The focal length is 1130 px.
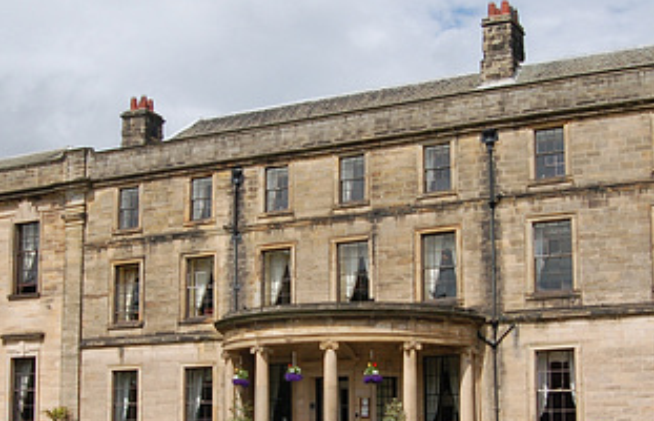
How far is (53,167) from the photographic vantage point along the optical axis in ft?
121

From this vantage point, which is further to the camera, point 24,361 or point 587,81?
point 24,361

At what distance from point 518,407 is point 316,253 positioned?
282 inches

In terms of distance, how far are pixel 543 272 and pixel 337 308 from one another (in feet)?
17.6

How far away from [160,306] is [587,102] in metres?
13.8

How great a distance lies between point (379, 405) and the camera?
29.7m

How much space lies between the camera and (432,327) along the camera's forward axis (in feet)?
89.8

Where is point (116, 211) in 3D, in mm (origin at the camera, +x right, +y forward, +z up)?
(-6549, 35034, -39)

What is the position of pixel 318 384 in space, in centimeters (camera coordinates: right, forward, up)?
(-23, 3068, -476)

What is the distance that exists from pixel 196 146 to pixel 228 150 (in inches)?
49.5

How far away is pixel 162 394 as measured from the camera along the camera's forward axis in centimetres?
3295

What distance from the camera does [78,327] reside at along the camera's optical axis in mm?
34753

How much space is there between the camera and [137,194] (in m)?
34.9

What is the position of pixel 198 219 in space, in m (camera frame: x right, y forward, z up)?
(-3.84, 33.63, -0.29)

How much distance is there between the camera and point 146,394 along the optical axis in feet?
109

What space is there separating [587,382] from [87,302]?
15844mm

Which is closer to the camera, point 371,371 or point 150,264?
point 371,371

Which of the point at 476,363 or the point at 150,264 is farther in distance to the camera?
the point at 150,264

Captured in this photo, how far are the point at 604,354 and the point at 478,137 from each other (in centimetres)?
657

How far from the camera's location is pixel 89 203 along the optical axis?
35573 millimetres

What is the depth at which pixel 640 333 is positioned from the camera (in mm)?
26845
